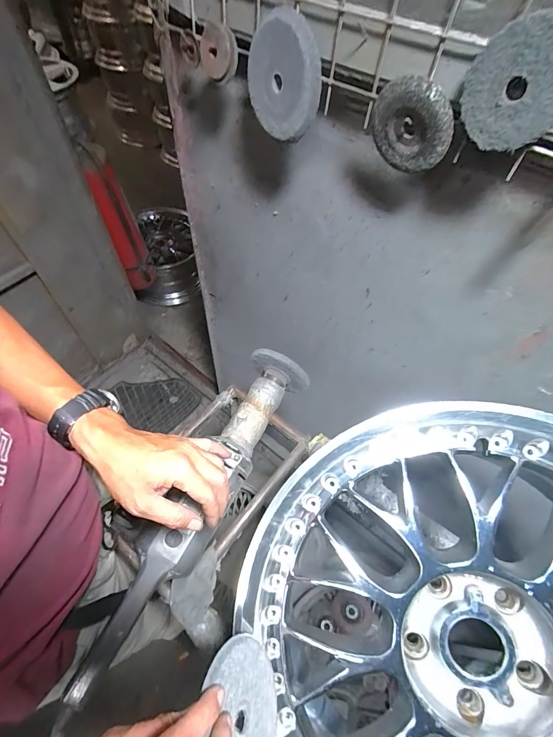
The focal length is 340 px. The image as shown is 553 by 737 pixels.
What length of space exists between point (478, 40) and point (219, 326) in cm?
76.5

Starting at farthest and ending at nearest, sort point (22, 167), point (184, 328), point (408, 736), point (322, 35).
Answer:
1. point (184, 328)
2. point (22, 167)
3. point (322, 35)
4. point (408, 736)

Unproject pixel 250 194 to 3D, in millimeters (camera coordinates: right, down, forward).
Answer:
(-48, -308, 629)

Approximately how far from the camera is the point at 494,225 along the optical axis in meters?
0.422

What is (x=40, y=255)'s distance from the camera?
95.5 centimetres

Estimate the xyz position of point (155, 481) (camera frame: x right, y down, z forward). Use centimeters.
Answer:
(-11.6, 10.9, 31.3)

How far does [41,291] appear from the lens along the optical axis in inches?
41.59

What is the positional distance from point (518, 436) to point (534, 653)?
0.684ft

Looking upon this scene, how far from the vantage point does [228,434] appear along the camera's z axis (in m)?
0.539

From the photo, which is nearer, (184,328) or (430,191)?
(430,191)

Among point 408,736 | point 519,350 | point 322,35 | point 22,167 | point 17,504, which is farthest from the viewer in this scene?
point 22,167

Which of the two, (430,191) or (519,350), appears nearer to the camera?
(430,191)

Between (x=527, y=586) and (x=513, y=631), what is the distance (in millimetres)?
58

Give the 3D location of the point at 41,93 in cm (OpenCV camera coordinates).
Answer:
(-55.2, -63.8, 82.4)

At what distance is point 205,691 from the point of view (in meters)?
0.251

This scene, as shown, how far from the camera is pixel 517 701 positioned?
0.997ft

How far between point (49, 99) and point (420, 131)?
928mm

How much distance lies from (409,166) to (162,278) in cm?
139.9

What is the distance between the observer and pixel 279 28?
1.307 ft

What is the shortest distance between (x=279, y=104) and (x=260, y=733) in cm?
65.7

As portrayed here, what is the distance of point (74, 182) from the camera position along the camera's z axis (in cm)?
95.4

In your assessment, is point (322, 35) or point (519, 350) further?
point (519, 350)

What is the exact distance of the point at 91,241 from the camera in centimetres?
104.4
